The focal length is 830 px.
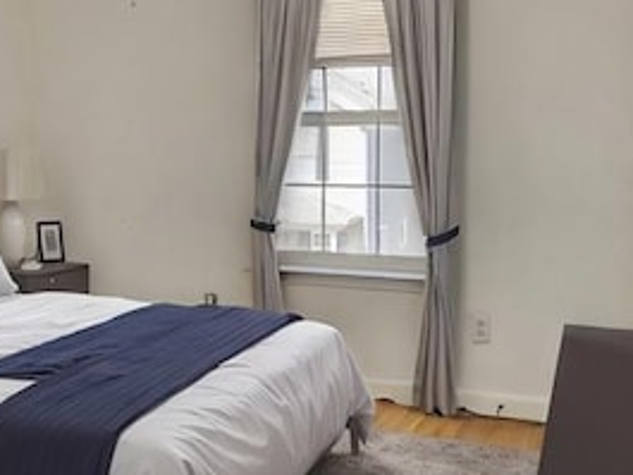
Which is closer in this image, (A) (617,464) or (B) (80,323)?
(A) (617,464)

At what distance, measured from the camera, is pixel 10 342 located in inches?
106

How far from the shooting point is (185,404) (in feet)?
7.26

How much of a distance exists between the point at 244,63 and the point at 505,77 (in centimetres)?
131

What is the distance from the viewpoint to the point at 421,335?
399cm

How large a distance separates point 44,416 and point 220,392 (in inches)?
19.9

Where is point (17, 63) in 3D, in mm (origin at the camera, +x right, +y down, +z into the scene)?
(-1683, -978, 4434)

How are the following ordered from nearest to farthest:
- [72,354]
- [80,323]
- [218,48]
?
[72,354], [80,323], [218,48]

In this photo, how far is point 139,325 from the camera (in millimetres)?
2976

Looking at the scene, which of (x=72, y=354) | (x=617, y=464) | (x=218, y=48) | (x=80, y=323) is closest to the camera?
(x=617, y=464)

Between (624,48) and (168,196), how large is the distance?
2.35 meters

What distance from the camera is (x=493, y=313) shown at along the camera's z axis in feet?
13.0

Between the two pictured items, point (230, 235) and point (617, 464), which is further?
point (230, 235)

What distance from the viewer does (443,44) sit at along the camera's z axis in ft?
12.4

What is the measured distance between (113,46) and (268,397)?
8.83ft

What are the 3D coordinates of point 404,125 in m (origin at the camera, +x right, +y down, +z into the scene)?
(0.40, -0.54, 3.92)

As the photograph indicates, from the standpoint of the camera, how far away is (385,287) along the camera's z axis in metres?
4.13

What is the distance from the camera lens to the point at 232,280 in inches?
173

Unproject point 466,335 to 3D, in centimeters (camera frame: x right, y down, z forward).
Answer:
(68, 44, 402)

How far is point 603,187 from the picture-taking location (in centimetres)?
377

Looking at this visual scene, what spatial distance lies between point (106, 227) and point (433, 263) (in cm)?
186

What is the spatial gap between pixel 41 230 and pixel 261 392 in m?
2.47
